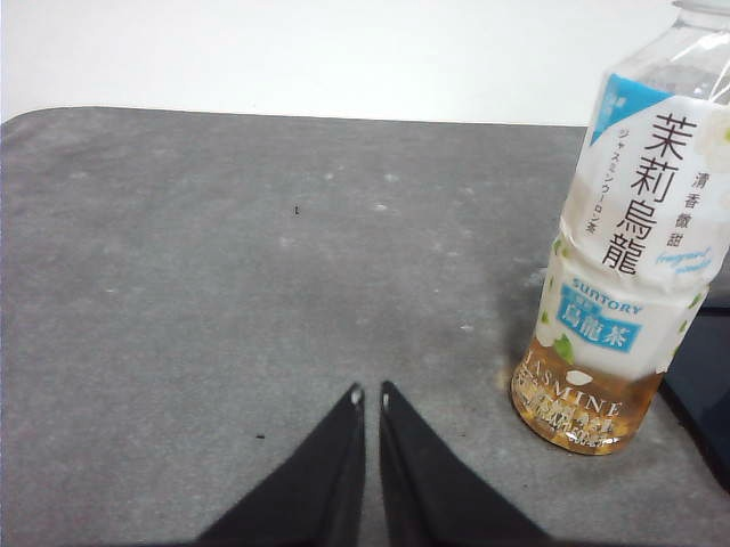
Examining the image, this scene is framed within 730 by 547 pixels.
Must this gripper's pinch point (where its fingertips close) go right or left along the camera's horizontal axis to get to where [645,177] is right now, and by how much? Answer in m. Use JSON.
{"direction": "right", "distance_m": 0.096}

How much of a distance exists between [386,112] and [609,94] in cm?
53.7

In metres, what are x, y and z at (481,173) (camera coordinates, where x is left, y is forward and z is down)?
(-0.117, 0.558, -0.108)

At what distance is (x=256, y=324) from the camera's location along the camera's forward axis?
0.329m

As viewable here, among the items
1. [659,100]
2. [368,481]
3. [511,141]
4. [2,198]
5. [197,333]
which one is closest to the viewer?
[659,100]

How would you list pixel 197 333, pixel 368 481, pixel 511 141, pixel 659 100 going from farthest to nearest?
1. pixel 511 141
2. pixel 197 333
3. pixel 368 481
4. pixel 659 100

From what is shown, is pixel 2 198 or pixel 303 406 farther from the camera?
pixel 2 198

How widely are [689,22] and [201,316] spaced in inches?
11.43

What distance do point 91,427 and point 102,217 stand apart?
0.760ft

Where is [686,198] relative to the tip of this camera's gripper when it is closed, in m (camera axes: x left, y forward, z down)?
(-0.109, 0.061, -0.056)

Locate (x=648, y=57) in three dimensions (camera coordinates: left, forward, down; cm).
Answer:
(-9.6, 18.2, -7.6)

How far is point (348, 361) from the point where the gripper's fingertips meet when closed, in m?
0.183

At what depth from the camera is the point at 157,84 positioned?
662 millimetres

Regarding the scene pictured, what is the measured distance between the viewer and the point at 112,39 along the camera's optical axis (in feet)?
2.067

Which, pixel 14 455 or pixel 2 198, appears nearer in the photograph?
pixel 14 455

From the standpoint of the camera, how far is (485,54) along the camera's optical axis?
0.663 meters

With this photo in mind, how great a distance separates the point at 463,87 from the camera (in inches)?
26.98

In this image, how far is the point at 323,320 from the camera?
1.099 ft

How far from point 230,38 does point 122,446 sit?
540mm

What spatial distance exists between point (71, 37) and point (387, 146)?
404mm

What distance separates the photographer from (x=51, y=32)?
2.037 ft

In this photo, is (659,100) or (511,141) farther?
(511,141)

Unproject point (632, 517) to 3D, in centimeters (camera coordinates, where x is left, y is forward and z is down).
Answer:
(-11.4, 23.0, 10.8)

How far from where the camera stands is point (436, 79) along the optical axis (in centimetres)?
67.8

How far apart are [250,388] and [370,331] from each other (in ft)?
0.274

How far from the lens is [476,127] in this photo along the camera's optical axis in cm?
69.4

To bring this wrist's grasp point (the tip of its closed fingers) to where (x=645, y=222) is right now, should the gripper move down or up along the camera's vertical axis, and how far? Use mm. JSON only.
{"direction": "up", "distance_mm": 49}
